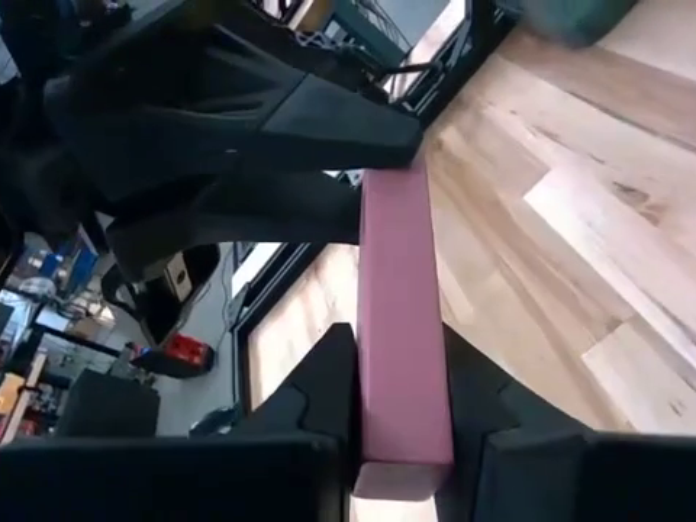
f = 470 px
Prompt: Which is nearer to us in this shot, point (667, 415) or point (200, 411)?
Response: I'd say point (667, 415).

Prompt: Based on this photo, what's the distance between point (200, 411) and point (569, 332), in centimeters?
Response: They're about 289.5 cm apart.

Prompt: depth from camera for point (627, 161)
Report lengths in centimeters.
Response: That's 33.5 cm.

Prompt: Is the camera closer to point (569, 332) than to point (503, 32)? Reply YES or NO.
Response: YES

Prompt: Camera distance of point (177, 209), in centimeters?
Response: Point (177, 209) sits about 13.7 cm away.

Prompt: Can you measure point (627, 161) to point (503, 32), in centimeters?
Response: Somewhere around 25.8 cm.

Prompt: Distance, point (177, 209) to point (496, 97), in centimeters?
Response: approx 43.4 cm

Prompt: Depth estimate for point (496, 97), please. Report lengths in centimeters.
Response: Around 48.8 cm.

